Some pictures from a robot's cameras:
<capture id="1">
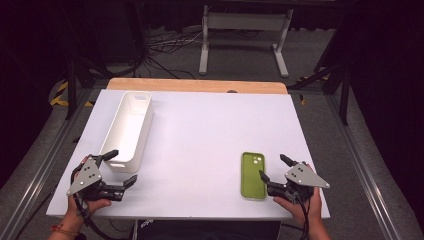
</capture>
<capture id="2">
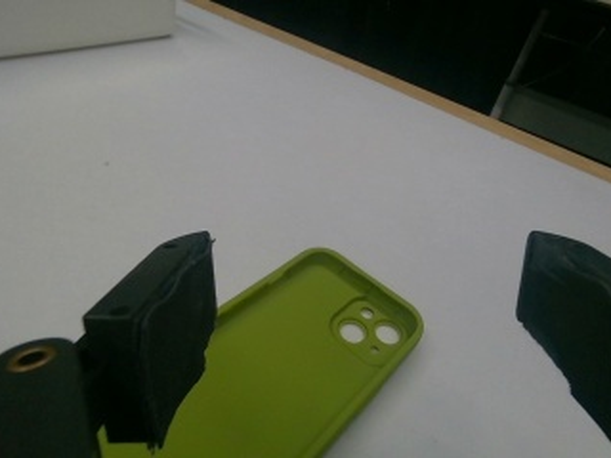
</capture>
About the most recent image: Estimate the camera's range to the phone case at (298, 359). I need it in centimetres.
Around 18.5 centimetres.
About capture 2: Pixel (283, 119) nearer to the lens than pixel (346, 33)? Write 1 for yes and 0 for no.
1
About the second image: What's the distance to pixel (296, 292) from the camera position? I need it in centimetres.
I'd estimate 21.4 centimetres.
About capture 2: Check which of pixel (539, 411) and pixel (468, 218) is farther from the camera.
Pixel (468, 218), it's more distant.
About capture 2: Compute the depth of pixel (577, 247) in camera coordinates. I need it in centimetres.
About 8.3 centimetres from the camera.
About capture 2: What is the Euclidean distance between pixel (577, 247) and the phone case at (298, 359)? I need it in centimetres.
Approximately 13.0 centimetres.
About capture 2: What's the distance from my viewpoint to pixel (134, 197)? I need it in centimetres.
About 25.8 centimetres.
